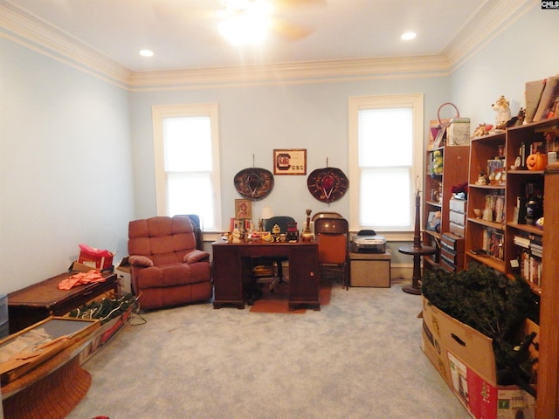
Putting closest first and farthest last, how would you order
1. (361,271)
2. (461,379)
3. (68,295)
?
(461,379) < (68,295) < (361,271)

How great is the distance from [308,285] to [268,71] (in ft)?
9.39

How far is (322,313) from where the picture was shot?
11.1 feet

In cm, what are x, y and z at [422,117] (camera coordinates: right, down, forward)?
(185, -119, 429)

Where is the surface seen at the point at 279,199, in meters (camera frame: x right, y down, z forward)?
(0.01, -0.14, 4.63)

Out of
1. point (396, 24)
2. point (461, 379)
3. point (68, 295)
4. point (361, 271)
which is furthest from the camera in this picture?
point (361, 271)

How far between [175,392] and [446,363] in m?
1.79

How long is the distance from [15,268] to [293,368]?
255 centimetres

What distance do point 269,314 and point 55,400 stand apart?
1.88 metres

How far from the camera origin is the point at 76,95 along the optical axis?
3.68m

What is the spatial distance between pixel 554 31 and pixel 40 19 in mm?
4184

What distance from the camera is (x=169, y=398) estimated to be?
2129mm

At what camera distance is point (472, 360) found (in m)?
1.88

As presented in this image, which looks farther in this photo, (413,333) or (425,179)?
(425,179)

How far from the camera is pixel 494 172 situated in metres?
2.73

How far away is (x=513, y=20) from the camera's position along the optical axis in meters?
2.76

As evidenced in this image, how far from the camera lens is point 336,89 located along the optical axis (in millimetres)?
4410

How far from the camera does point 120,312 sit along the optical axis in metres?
2.96

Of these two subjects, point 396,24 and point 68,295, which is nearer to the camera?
point 68,295

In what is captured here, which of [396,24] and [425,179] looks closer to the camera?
[396,24]

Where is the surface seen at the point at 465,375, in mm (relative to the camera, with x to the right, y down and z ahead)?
(1096, 978, 1943)

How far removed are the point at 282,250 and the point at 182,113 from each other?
2.54 meters

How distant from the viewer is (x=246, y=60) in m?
4.19
